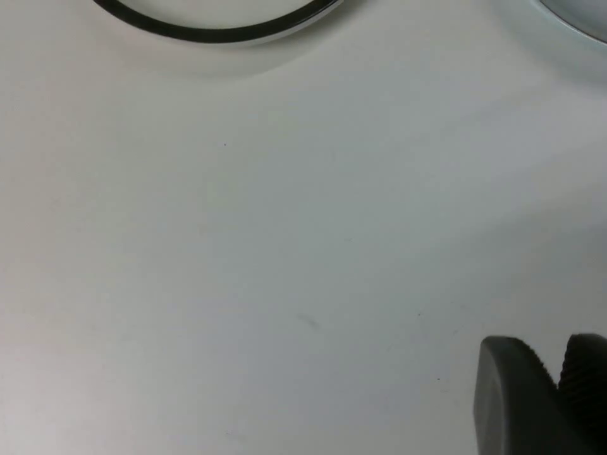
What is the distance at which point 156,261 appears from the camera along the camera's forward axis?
0.965 ft

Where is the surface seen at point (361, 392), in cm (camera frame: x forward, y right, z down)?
(27.6, 2.8, 8.0)

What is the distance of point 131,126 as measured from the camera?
0.309 meters

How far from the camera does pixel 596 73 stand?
0.300 m

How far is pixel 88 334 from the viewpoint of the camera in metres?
0.289

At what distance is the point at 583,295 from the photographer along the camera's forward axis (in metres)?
0.279

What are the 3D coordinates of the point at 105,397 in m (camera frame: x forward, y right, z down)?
(0.282, -0.097, 0.083)

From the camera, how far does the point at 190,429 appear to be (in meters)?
0.277

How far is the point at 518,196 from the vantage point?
29.0cm

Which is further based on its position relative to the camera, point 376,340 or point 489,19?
point 489,19

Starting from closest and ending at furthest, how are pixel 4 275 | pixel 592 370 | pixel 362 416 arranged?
pixel 592 370 < pixel 362 416 < pixel 4 275

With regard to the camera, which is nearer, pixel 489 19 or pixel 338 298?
pixel 338 298

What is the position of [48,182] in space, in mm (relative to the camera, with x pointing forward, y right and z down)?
(305, -134, -24)

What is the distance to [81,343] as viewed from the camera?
0.945 ft

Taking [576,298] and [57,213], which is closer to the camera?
[576,298]

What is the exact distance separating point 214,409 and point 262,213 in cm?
10.0

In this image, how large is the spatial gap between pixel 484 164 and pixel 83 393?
0.759ft

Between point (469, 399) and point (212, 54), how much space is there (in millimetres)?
223

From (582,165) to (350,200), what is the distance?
0.121 m

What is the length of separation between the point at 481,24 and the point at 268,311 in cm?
19.2

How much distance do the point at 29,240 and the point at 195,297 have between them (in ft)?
0.301

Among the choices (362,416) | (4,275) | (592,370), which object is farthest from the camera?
(4,275)

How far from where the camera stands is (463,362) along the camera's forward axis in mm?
276
